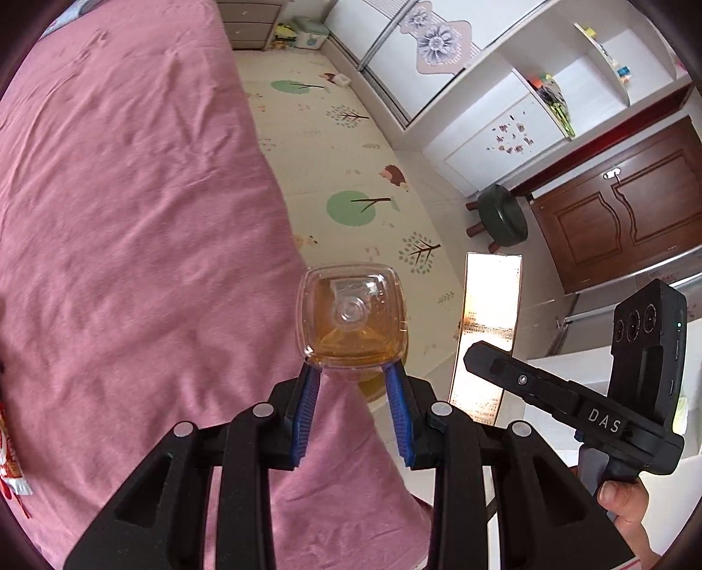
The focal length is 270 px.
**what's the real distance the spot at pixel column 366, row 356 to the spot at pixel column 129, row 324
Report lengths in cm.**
roughly 20.5 centimeters

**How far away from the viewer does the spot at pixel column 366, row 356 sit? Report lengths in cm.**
roughly 10.1 centimeters

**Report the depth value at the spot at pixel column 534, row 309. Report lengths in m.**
roughly 1.515 meters

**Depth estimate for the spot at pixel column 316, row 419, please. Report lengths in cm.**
roughly 22.4 centimeters

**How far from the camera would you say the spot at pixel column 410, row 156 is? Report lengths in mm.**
roughly 1262 millimeters

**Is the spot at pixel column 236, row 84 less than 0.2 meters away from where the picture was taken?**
no

